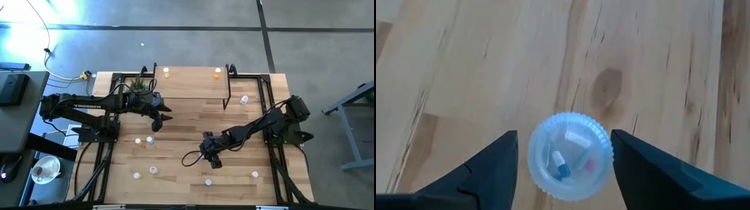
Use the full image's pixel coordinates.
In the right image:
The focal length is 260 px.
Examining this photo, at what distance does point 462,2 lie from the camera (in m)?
0.175

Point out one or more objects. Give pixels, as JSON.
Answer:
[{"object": "small clear bottle", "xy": [570, 163]}]

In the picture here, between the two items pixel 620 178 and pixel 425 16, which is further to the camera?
pixel 425 16

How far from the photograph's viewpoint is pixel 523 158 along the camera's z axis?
150 mm

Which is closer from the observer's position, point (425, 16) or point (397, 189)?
point (397, 189)

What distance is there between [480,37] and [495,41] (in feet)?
0.035

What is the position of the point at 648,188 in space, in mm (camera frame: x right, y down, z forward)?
(25, 25, 79)

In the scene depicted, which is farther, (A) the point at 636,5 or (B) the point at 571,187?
(A) the point at 636,5

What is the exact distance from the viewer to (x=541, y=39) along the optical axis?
0.551 feet

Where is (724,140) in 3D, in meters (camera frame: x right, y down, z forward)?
(0.092, 0.020, 0.153)

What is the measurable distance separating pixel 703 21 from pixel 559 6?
9.4cm

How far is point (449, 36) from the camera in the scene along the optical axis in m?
0.169

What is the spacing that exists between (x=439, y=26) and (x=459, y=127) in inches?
2.89

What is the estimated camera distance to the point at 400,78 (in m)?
0.162

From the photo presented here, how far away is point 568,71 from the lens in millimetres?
163

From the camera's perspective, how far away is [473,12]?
173 millimetres

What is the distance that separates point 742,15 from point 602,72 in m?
0.099

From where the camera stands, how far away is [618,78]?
0.162m
